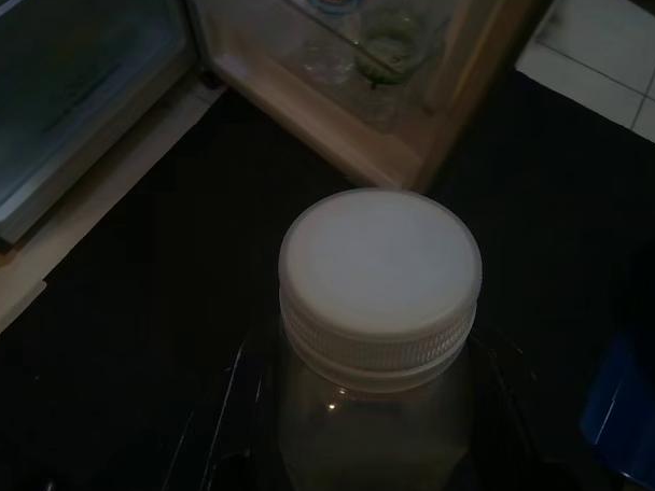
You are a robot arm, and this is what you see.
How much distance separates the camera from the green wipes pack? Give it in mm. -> No green wipes pack in this image.
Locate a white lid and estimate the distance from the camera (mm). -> (377,262), 76 mm
